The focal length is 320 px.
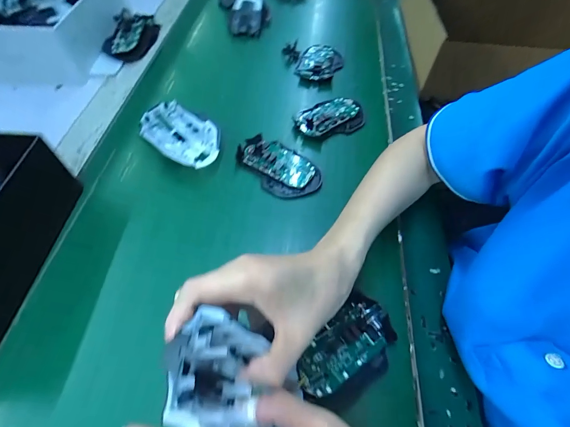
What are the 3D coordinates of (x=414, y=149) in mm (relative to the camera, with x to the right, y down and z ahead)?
(147, -73, 360)

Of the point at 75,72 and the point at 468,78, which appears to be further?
the point at 468,78

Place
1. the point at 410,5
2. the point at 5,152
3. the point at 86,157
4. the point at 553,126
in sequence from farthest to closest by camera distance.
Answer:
the point at 410,5 > the point at 86,157 > the point at 5,152 > the point at 553,126

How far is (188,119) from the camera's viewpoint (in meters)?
0.43

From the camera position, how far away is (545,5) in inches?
29.68

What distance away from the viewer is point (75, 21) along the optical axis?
47.9 cm

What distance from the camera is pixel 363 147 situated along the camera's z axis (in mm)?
472

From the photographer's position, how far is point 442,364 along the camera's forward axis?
0.966ft

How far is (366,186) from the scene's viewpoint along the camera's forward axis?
324mm

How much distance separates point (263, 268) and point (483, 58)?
0.98 meters

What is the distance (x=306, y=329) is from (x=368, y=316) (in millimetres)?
99

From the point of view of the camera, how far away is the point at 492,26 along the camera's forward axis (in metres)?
0.77

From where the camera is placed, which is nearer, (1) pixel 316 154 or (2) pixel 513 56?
(1) pixel 316 154

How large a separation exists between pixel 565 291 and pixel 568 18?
979 millimetres

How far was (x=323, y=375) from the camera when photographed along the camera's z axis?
0.26 metres

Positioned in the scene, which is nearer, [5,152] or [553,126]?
[553,126]

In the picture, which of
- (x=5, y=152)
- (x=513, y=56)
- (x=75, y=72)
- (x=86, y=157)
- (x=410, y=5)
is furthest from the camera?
(x=513, y=56)

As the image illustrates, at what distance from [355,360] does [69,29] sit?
573mm

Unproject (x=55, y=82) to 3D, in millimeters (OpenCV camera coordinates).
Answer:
(-372, -215, 533)

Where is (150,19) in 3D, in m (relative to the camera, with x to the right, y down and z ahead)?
(-0.263, -0.382, 0.636)

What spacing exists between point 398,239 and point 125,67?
0.52 metres

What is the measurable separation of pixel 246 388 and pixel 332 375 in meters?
0.10

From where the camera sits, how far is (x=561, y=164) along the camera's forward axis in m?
0.21
